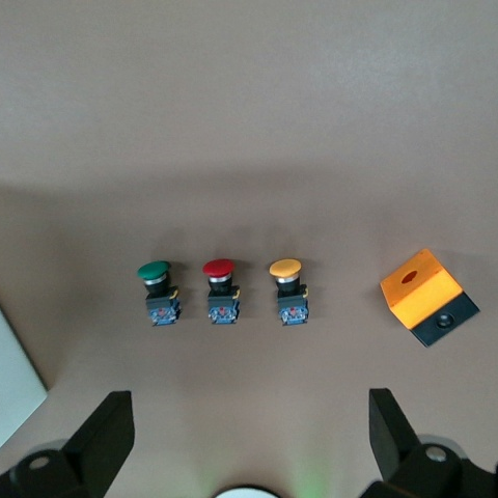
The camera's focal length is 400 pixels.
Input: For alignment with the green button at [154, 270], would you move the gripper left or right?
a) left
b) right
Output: a)
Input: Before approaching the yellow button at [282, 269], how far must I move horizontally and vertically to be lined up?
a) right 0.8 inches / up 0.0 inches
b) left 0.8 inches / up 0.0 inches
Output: a)
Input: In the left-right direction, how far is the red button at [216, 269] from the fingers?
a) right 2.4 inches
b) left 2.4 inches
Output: b)
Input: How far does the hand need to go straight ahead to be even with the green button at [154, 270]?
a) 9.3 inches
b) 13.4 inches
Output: b)
